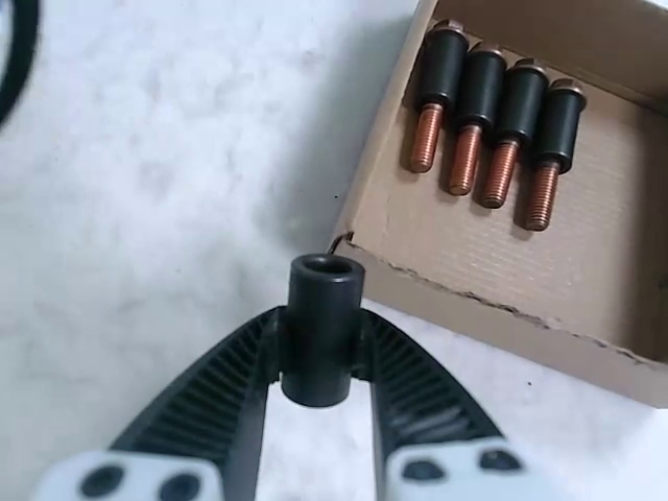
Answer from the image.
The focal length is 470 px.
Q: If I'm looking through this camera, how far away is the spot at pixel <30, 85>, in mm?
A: 189
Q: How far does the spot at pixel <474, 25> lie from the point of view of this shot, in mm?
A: 229
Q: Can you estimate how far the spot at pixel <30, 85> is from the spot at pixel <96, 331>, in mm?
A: 106
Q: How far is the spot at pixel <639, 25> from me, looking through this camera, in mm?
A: 203
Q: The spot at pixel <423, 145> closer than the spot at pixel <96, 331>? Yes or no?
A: No.
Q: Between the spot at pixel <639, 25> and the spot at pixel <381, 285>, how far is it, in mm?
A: 164
